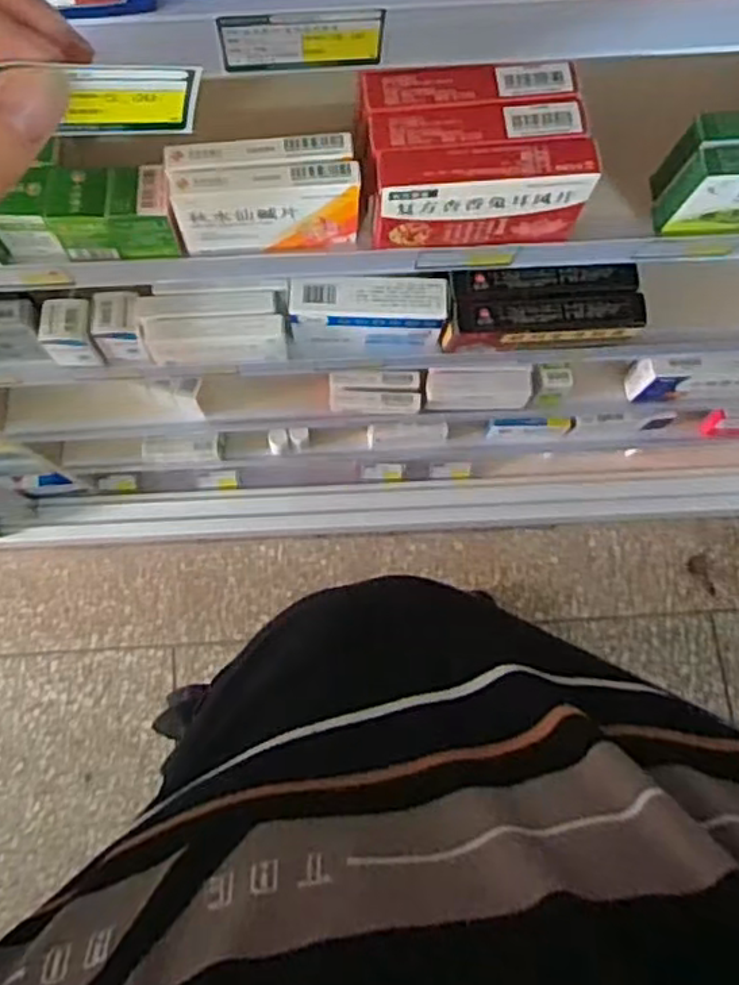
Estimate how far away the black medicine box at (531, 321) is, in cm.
70.8
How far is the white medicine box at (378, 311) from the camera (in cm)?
73.1
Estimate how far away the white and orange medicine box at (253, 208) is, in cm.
51.7
